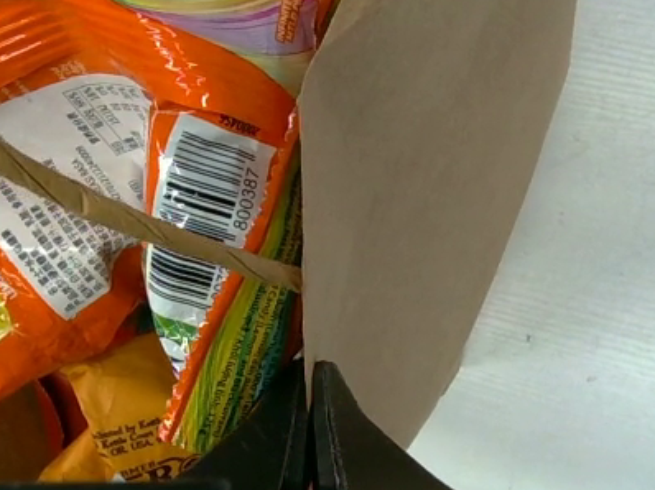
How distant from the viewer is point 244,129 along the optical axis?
0.129 m

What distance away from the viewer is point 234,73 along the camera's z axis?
0.130 meters

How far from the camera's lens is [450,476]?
0.421m

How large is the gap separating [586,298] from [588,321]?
14mm

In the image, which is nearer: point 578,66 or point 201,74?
point 201,74

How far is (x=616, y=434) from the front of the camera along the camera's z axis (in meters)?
0.385

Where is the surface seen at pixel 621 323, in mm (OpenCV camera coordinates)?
(172, 46, 377)

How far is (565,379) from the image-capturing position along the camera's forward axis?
0.390 metres

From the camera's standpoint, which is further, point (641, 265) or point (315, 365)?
point (641, 265)

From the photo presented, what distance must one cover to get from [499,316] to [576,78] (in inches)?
5.62

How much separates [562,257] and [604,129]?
0.075m

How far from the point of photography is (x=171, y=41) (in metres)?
0.131

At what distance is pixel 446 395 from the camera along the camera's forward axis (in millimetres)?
414

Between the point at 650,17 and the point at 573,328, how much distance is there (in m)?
0.174

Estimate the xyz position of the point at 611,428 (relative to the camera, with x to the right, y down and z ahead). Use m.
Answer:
(0.172, 0.111, 0.386)

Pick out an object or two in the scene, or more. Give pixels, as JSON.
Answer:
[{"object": "twisted handle", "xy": [25, 173]}]

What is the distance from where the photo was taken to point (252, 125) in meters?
0.129
